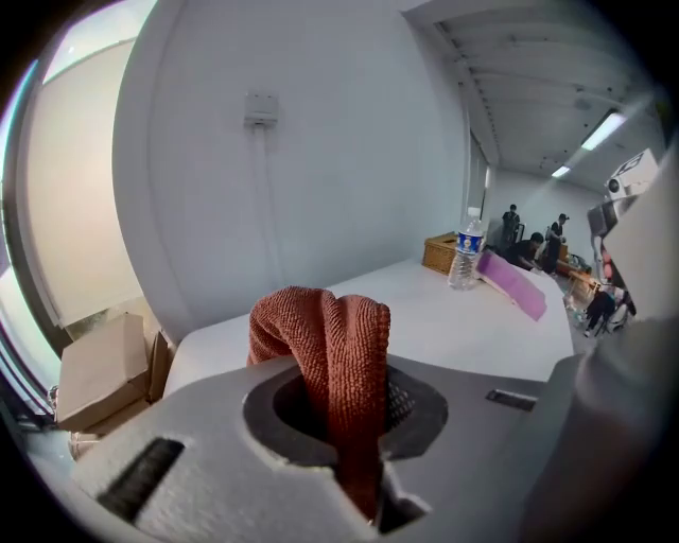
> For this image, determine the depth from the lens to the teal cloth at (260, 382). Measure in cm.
This photo doesn't show any teal cloth.
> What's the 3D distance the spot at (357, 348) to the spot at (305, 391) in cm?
Roughly 3.6 centimeters
